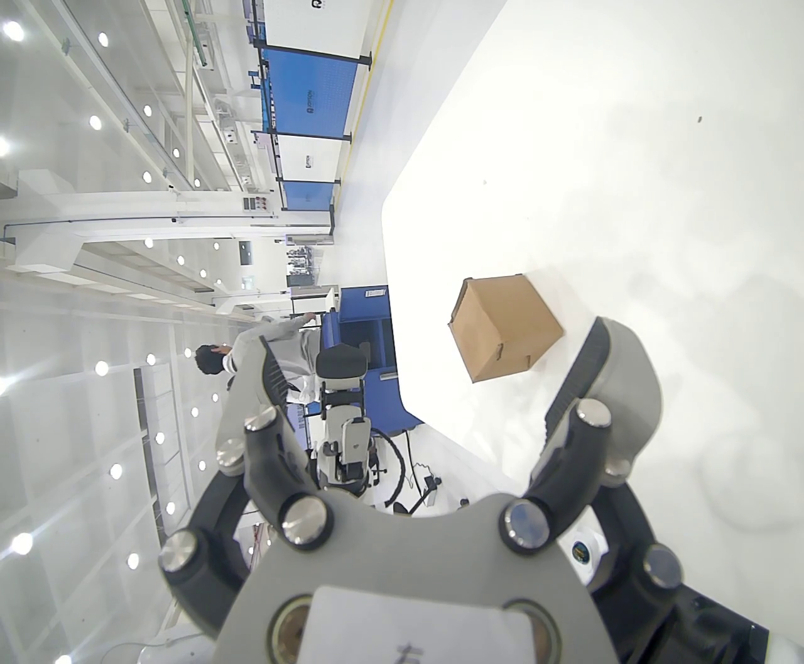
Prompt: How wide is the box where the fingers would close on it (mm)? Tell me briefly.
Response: Best guess: 108 mm.

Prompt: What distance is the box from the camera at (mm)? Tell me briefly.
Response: It's roughly 309 mm from the lens.

